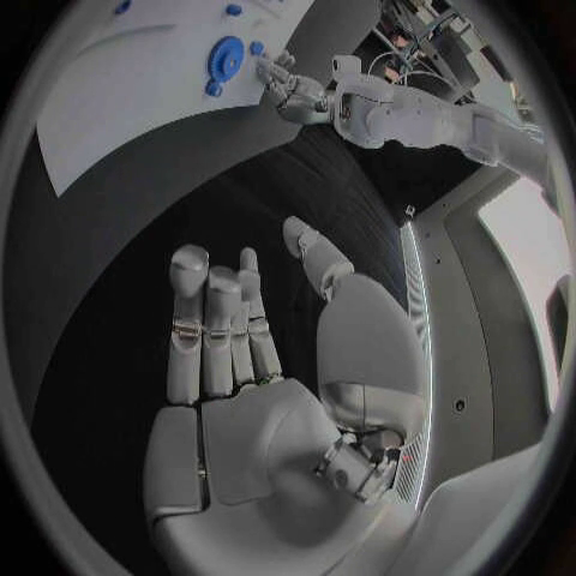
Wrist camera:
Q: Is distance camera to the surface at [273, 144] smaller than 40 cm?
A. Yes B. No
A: B. No
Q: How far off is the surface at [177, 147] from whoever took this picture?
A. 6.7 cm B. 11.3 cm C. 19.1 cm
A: C. 19.1 cm
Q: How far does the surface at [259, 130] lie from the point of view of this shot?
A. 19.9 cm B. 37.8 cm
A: B. 37.8 cm
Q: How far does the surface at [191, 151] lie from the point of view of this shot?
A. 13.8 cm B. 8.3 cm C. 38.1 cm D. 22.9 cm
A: D. 22.9 cm
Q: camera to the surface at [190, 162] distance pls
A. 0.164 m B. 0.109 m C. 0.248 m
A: C. 0.248 m
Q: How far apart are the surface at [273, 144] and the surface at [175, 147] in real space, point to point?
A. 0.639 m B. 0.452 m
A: B. 0.452 m
